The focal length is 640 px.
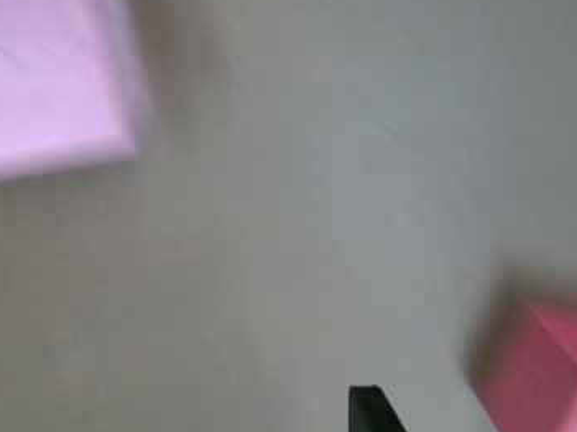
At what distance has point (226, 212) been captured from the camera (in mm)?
287

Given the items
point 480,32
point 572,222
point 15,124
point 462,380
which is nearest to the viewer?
point 15,124

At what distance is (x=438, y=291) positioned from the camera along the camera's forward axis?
1.044 ft

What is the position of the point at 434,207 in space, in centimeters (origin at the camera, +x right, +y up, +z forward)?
(6.5, 0.4, 29.9)

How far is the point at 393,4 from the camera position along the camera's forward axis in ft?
0.843

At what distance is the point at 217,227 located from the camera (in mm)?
289

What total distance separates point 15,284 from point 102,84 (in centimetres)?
13.6

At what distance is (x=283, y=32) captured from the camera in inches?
10.07

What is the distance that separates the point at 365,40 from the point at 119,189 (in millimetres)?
123

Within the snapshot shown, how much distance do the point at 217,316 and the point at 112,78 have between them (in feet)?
0.477

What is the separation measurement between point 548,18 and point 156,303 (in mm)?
211

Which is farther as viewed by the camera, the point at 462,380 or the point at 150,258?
the point at 462,380

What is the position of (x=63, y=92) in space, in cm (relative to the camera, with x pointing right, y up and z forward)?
(-7.2, 4.0, 19.5)

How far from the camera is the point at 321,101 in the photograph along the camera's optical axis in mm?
270

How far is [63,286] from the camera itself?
0.958ft

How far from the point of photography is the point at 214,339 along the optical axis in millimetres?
314

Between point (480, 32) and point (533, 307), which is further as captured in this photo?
point (533, 307)

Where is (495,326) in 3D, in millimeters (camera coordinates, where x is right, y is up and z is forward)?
(100, -53, 331)

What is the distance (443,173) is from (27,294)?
0.199 m

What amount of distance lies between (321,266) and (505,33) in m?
0.128

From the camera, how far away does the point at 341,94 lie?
0.270 m

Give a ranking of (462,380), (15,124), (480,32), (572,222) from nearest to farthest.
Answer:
(15,124), (480,32), (572,222), (462,380)

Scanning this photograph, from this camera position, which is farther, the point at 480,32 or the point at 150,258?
the point at 150,258
